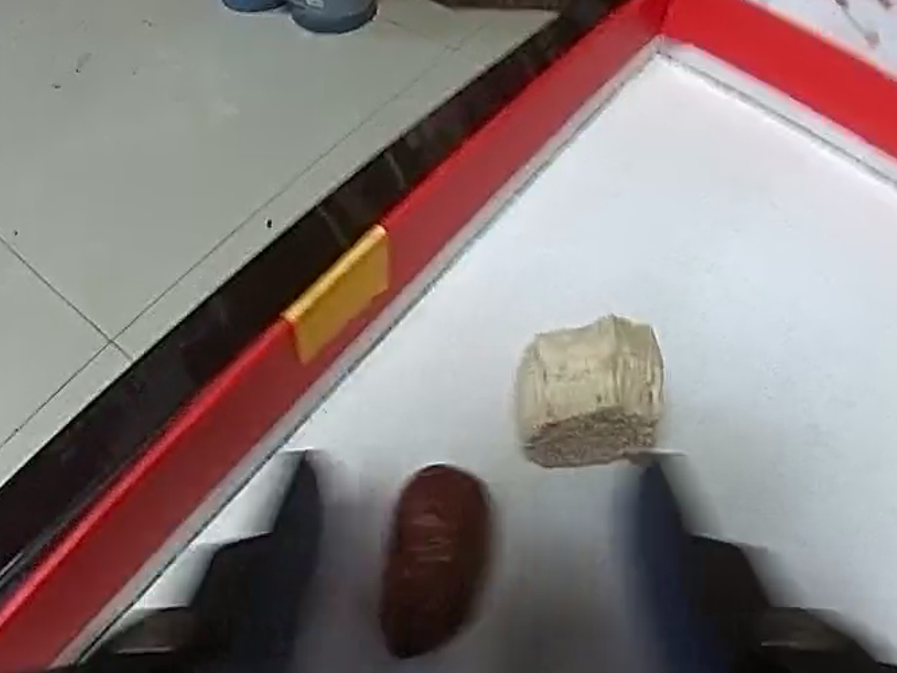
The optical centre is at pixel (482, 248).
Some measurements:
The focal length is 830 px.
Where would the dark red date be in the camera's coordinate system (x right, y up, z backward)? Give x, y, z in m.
[-0.006, -0.044, -0.117]
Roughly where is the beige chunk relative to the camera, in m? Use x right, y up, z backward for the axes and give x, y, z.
[0.018, -0.022, -0.133]
